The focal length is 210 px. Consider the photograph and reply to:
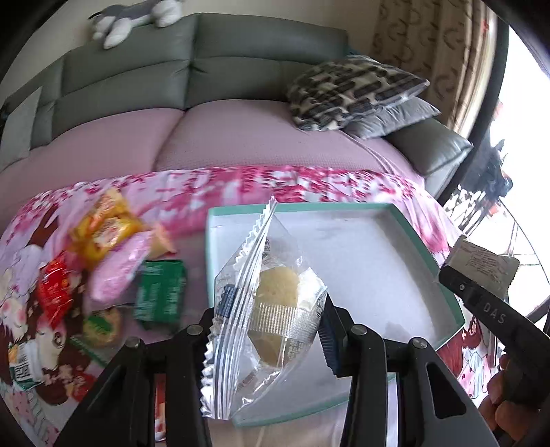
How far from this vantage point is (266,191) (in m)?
0.322

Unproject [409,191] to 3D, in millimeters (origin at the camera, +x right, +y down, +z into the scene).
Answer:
(317, -107, 415)

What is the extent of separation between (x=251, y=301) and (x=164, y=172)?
346 mm

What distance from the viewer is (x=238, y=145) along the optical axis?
1.385ft

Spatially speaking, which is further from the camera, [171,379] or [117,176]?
[117,176]

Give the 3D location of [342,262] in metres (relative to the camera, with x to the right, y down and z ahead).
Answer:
(0.085, 0.032, 0.253)

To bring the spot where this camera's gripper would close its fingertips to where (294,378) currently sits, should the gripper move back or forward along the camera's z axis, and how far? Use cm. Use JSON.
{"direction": "forward", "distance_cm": 2.7}

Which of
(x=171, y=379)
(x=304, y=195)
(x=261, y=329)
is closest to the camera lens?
(x=171, y=379)

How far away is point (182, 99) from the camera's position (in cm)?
70.1

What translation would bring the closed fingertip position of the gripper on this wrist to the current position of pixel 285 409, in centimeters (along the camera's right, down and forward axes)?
(1.0, 11.5, 0.7)

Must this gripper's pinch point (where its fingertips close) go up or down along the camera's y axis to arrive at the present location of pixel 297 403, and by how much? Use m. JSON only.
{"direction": "down", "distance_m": 0.111}

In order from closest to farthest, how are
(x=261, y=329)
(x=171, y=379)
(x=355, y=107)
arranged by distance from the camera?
(x=171, y=379), (x=261, y=329), (x=355, y=107)

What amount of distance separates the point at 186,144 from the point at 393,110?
0.616m

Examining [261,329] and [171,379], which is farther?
[261,329]

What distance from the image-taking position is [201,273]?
0.717 feet

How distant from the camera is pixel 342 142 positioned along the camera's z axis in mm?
498

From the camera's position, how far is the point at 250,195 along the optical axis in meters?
0.310

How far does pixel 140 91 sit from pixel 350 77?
80.5 cm

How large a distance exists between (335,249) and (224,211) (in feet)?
0.485

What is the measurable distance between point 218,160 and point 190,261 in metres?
0.242

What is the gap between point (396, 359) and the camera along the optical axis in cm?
6.3

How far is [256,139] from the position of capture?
17.50 inches

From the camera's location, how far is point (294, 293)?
0.091m

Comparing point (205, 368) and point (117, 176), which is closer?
point (205, 368)

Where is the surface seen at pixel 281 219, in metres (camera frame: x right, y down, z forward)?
(0.010, -0.023, 0.276)

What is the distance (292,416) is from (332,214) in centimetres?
25.9

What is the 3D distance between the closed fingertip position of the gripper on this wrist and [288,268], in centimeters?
4.0
